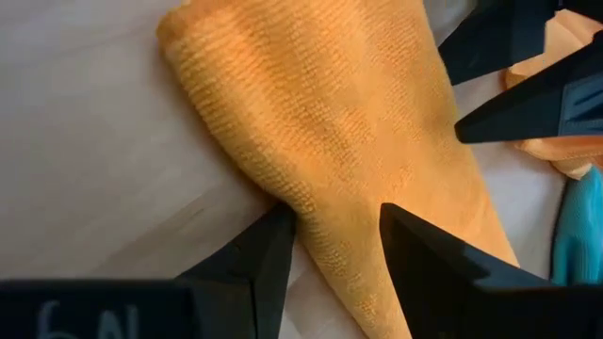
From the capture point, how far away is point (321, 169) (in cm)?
10.0

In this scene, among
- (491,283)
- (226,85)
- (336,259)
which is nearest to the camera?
(491,283)

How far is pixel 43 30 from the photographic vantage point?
0.072 m

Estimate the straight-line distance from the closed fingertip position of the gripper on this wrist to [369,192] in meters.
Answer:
0.019

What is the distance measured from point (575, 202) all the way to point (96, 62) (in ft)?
1.286

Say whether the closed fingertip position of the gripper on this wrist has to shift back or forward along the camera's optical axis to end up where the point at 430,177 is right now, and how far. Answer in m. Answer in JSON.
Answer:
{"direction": "forward", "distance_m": 0.031}

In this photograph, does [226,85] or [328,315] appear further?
[328,315]

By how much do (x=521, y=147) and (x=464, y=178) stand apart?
0.101 metres

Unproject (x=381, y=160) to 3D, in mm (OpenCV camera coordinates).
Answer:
(31, -4, 119)

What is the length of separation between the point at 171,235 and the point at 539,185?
31.1 centimetres

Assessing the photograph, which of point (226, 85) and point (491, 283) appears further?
point (226, 85)

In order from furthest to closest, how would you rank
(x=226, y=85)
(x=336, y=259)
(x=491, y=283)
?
(x=336, y=259), (x=226, y=85), (x=491, y=283)

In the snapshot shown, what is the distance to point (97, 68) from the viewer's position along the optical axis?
0.255 ft

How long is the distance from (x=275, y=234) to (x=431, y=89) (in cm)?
9.7

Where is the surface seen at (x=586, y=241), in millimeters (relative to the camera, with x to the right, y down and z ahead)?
(259, 65, 276)

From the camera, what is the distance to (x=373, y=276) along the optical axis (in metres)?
0.119

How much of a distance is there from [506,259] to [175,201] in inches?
7.74

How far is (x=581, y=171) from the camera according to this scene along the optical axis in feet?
0.963

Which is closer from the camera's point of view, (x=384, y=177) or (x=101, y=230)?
(x=101, y=230)

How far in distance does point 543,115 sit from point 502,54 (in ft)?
0.187

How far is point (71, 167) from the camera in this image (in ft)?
0.246

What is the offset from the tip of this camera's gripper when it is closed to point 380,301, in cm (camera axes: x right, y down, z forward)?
(2.1, 3.5, 1.4)

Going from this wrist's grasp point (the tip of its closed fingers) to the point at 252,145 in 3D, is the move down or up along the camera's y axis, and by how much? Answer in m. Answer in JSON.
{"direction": "up", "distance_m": 0.025}

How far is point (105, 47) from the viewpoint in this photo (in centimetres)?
7.9

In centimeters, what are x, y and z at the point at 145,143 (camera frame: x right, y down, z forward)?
(-4.3, -0.7, 8.5)

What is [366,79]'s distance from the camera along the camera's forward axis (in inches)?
4.34

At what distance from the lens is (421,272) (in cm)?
8.2
